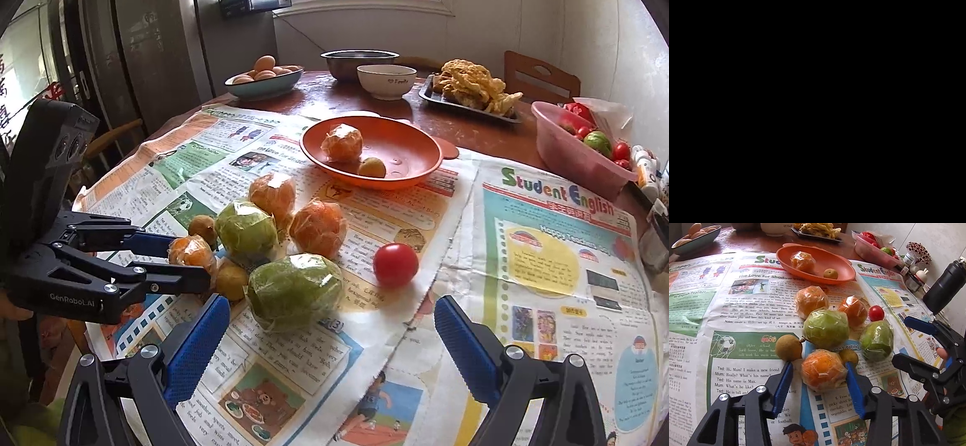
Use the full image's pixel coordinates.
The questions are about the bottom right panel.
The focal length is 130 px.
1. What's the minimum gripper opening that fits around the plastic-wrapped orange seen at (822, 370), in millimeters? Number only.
38
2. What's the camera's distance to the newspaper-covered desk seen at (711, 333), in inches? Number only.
4.5
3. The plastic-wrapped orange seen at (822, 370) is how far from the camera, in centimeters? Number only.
10.1
